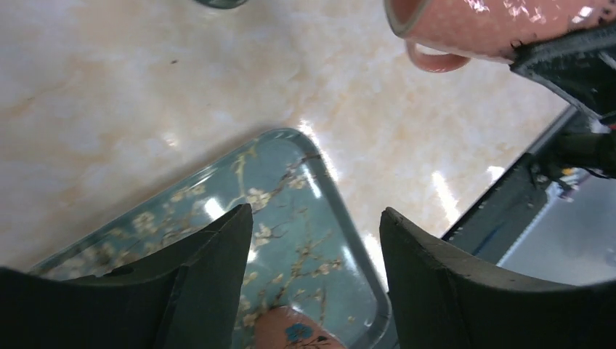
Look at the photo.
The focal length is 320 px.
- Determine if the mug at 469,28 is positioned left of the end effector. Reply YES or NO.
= NO
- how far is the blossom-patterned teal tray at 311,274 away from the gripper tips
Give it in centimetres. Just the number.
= 23.1
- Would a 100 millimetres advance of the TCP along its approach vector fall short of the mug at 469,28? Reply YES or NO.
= NO
